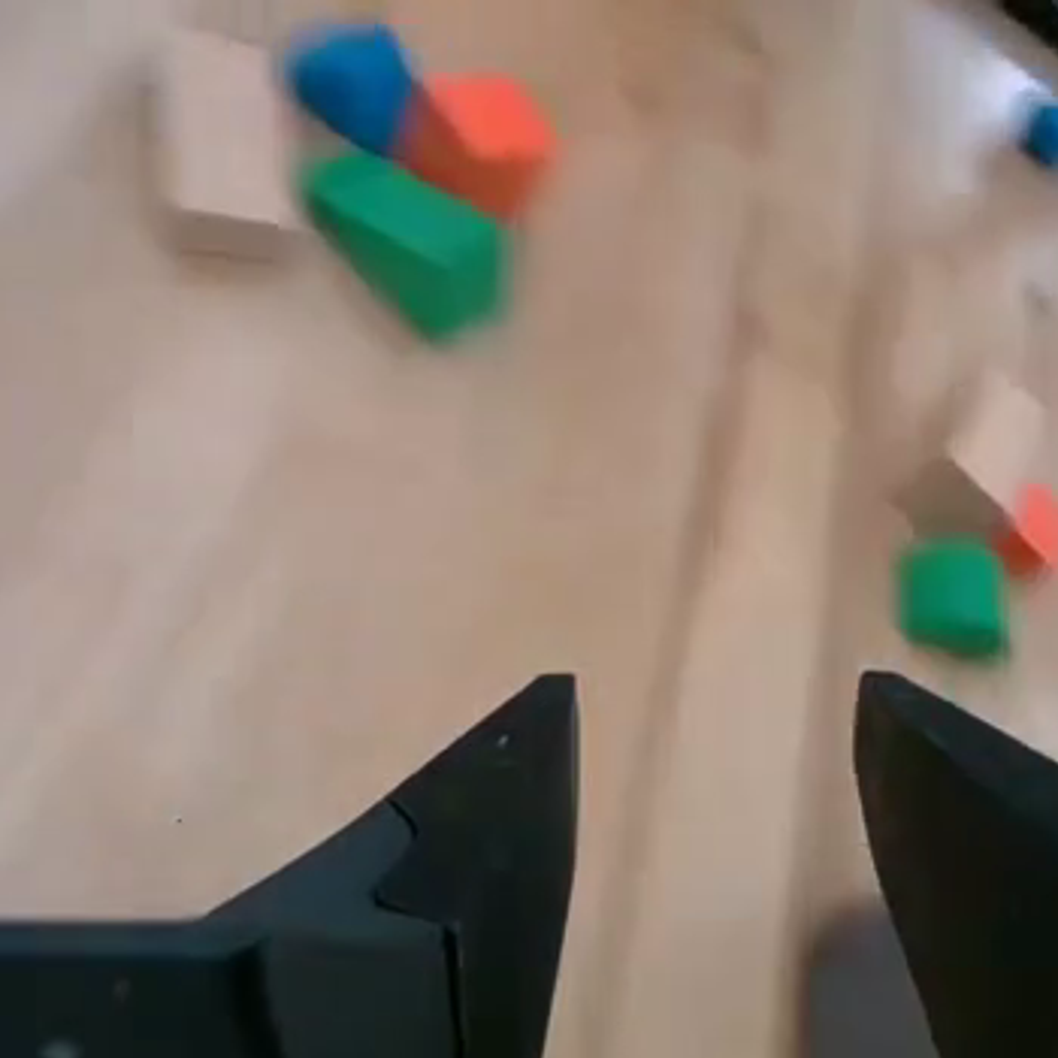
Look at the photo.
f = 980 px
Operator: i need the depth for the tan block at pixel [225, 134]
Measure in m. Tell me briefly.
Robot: 0.238 metres from the camera.
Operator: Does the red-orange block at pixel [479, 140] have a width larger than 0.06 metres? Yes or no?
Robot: no
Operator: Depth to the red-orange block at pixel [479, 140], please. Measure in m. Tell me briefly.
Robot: 0.259 metres or so.
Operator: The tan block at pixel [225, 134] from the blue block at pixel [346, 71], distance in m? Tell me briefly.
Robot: Roughly 0.045 metres in a straight line.
